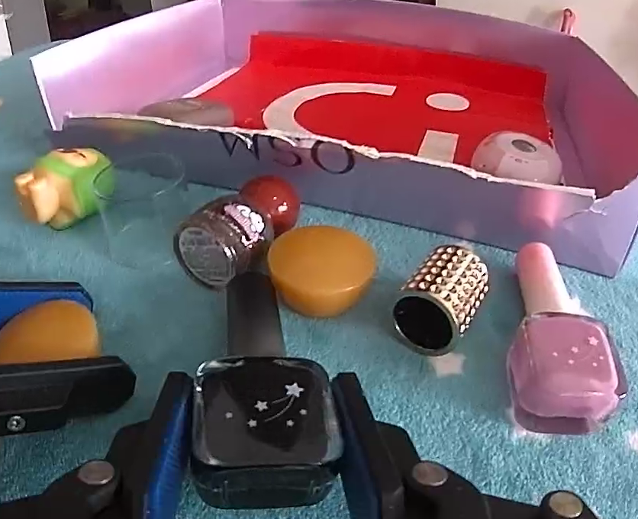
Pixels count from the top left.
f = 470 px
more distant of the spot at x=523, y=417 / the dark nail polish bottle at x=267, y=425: spot at x=523, y=417
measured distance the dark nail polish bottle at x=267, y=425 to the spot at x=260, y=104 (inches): 10.2
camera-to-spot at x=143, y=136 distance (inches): 7.9
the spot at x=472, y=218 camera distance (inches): 7.1
